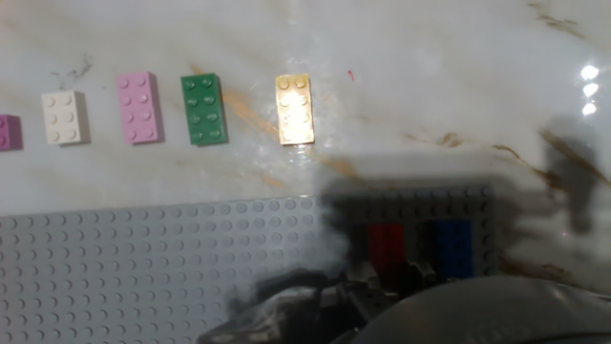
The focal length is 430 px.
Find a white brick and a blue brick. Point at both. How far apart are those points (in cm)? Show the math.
White brick: pixel (65, 117), depth ≈ 20.3 cm
Blue brick: pixel (451, 246), depth ≈ 20.4 cm
Difference in the image plane ≈ 19.1 cm
Depth difference = 20.4 - 20.3 = 0.1 cm
Distance = sqrt(difference in the image plane^2 + depth difference^2) = sqrt(19.1^2 + 0.1^2) = 19.1 cm
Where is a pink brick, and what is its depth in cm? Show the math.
Location: (136, 106)
Opposite edges: (135, 72), (145, 142)
Apparent span = sqrt((145 - 135)^2 + (142 - 72)^2) = 71 px
True span ≈ 3.2 cm
Depth = focal length * true span / apparent span = 430 * 3.2 / 71 = 19.4 cm
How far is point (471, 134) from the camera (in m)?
0.213
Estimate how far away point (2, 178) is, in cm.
21.3
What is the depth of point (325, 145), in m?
0.213
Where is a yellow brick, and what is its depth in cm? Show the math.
Location: (295, 109)
Opposite edges: (291, 75), (297, 144)
Apparent span = sqrt((297 - 291)^2 + (144 - 75)^2) = 69 px
True span ≈ 3.3 cm
Depth = focal length * true span / apparent span = 430 * 3.3 / 69 = 20.6 cm
